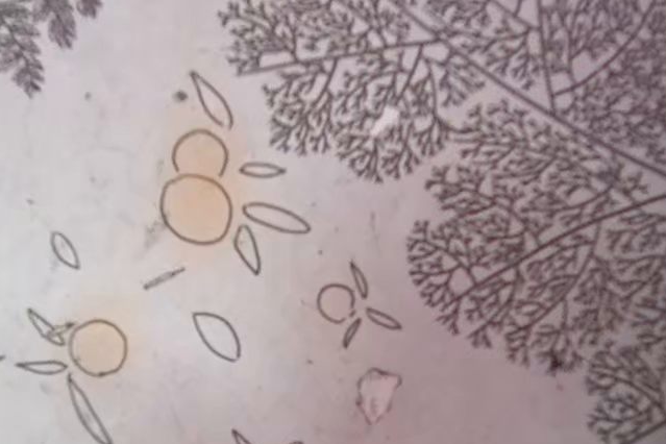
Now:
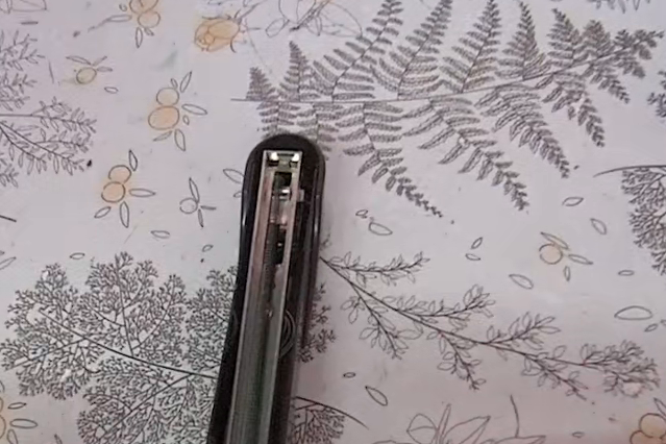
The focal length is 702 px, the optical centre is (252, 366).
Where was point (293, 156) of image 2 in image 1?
out of view
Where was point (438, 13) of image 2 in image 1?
out of view
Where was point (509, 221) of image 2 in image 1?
out of view
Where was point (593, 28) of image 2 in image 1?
out of view
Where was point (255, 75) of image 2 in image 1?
out of view
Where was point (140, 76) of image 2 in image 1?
out of view
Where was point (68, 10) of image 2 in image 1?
out of view
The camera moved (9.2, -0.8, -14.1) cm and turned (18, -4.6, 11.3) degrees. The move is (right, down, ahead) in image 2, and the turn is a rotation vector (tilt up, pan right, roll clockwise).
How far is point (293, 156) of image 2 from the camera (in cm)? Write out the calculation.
Same point in image 1: out of view, so can't triangulate
Depth ≈ 23.4 cm
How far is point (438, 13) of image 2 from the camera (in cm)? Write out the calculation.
Same point in image 1: out of view, so can't triangulate
Depth ≈ 28.3 cm
